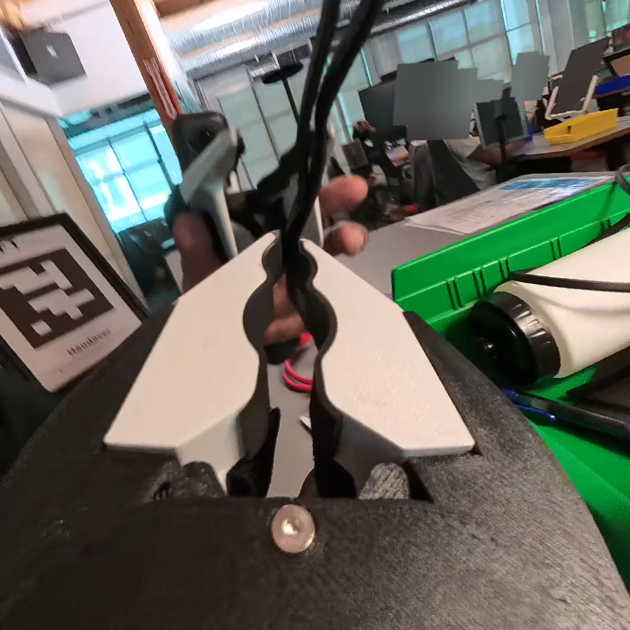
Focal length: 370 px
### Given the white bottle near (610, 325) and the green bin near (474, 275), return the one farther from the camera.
The green bin is further.

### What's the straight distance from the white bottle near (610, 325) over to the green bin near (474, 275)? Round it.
The distance is about 0.09 m.

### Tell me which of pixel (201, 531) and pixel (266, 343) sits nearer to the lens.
Should be pixel (201, 531).

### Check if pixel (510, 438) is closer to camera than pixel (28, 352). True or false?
True.

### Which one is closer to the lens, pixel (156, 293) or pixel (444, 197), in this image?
Pixel (444, 197) sits closer.

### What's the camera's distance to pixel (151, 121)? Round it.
Close to 4.55 m.

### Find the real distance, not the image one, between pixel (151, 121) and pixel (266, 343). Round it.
Looks like 5.48 m.

